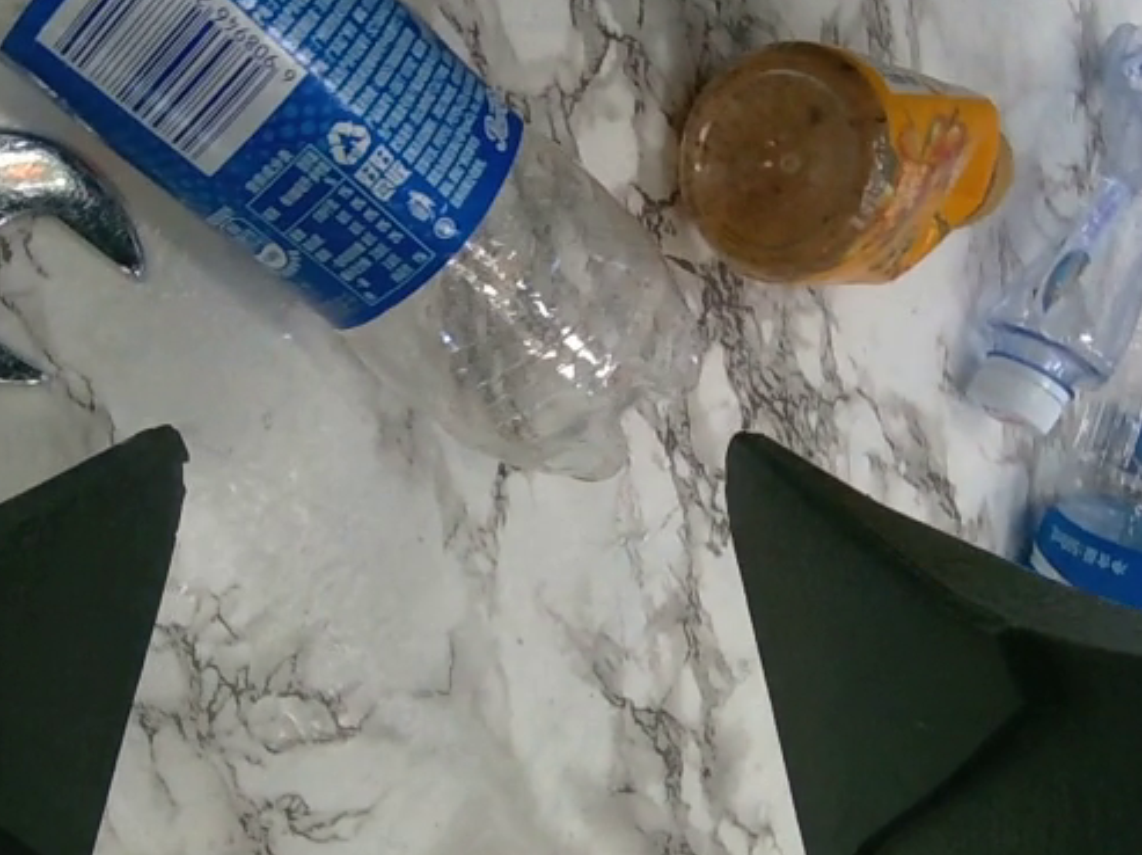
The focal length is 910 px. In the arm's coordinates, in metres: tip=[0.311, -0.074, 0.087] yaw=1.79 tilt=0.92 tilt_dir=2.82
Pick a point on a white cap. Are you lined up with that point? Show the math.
White cap: pixel (1020, 395)
Going straight down, the gripper lands at: (285, 385)
Offset right in the image ≈ 0.272 m
Offset up in the image ≈ -0.027 m
Image right, in the arm's axes = (cos(yaw), sin(yaw)) = (cos(1.79), sin(1.79)) = (-0.217, 0.976)
Image up, in the arm's axes = (-sin(yaw), cos(yaw)) = (-0.976, -0.217)
Move = offset right * image right + offset up * image up = 0.272 * (-0.217, 0.976) + (-0.027) * (-0.976, -0.217) = (-0.033, 0.271) m
Goal = tip + move = (0.311, -0.074) + (-0.033, 0.271) = (0.278, 0.197) m
Length of the move = sqrt((-0.033)^2 + 0.271^2) = 0.273 m
Lined up (within 0.02 m)? 0.273 >= 0.02, so no
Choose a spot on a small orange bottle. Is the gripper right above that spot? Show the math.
Small orange bottle: pixel (835, 163)
Going straight down, the gripper lands at: (285, 385)
Offset right in the image ≈ 0.121 m
Offset up in the image ≈ 0.052 m
Image right, in the arm's axes = (cos(yaw), sin(yaw)) = (cos(1.79), sin(1.79)) = (-0.217, 0.976)
Image up, in the arm's axes = (-sin(yaw), cos(yaw)) = (-0.976, -0.217)
Move = offset right * image right + offset up * image up = 0.121 * (-0.217, 0.976) + 0.052 * (-0.976, -0.217) = (-0.077, 0.107) m
Goal = tip + move = (0.311, -0.074) + (-0.077, 0.107) = (0.234, 0.033) m
Length of the move = sqrt((-0.077)^2 + 0.107^2) = 0.132 m
Lined up (within 0.02 m)? 0.132 >= 0.02, so no
